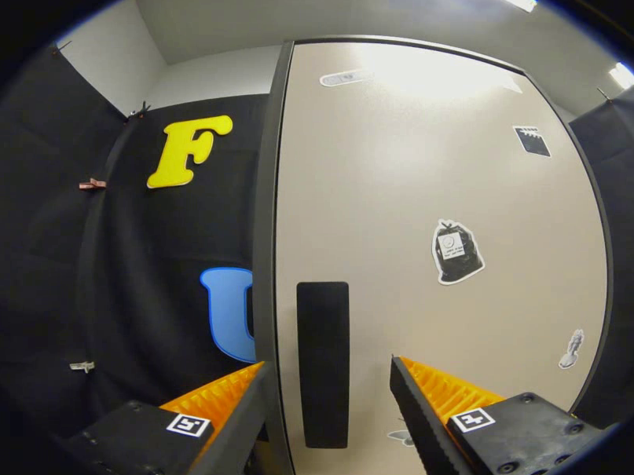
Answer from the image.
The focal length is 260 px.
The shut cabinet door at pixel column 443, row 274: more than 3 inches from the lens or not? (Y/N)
Y
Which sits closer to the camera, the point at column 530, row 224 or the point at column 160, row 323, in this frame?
point at column 530, row 224
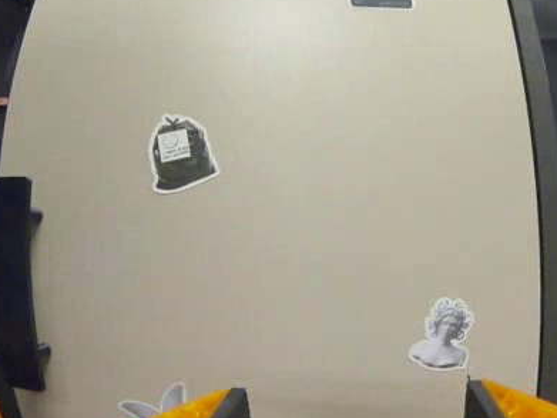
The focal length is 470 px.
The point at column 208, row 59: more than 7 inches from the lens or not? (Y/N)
Y
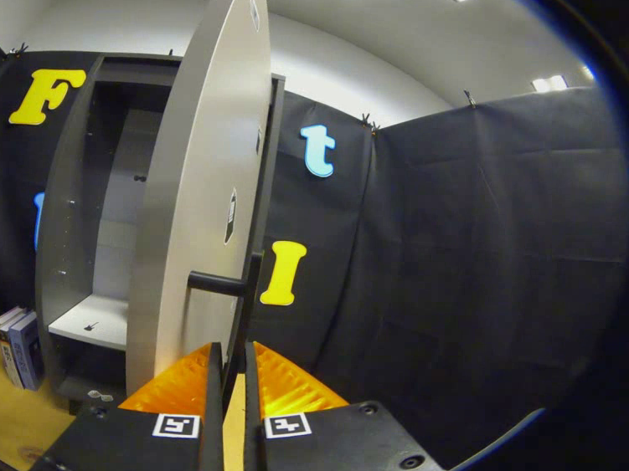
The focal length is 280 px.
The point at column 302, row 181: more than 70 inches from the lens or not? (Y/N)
N
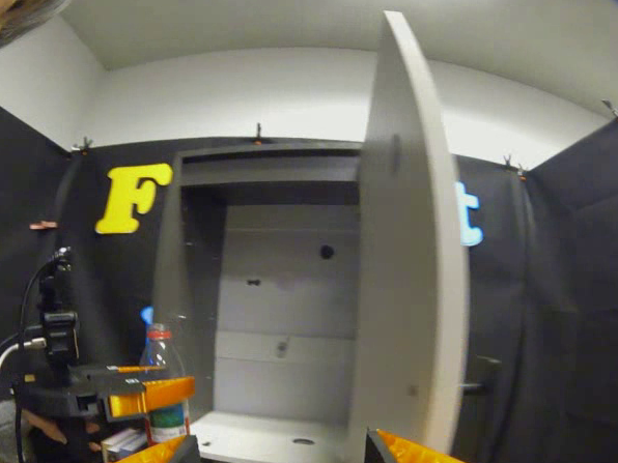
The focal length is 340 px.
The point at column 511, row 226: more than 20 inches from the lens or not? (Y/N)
Y
